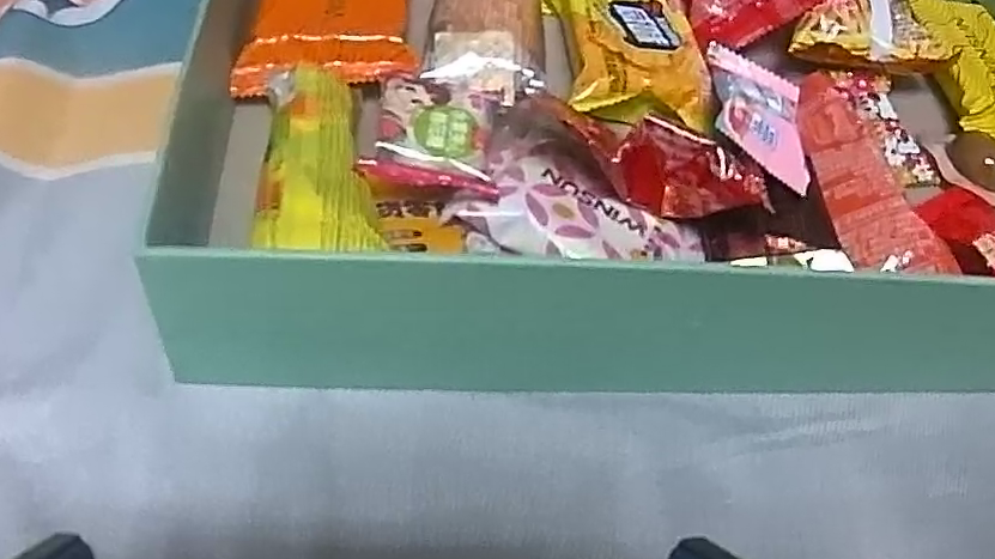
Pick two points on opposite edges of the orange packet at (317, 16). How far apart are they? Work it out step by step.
True span ≈ 5.9 cm
Edge pixels: (254, 16), (406, 16)
Apparent span = 406 - 254 = 152 px
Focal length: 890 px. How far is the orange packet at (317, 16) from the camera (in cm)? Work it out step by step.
Distance from the camera = focal length · true span / apparent span = 890 · 5.9 / 152 = 34.5 cm
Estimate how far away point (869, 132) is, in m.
0.297
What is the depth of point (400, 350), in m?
0.242
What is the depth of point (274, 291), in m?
0.224
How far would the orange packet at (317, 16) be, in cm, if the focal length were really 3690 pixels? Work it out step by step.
Distance from the camera = focal length · true span / apparent span = 3690 · 5.9 / 152 = 143.2 cm
